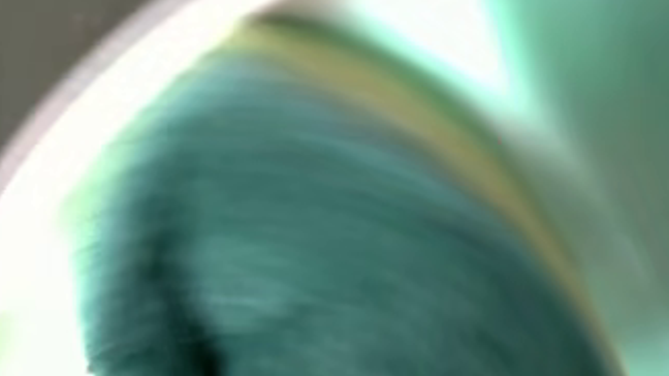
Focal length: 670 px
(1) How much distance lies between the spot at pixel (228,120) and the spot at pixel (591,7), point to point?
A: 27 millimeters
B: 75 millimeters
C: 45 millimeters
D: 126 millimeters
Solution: C: 45 millimeters
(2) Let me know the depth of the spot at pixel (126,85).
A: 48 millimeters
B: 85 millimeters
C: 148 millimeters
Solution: B: 85 millimeters
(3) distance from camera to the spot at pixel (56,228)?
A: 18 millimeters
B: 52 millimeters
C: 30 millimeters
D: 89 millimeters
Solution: D: 89 millimeters
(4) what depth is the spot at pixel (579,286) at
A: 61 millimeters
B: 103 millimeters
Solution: B: 103 millimeters
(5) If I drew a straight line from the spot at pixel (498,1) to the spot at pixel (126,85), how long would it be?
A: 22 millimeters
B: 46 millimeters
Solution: B: 46 millimeters
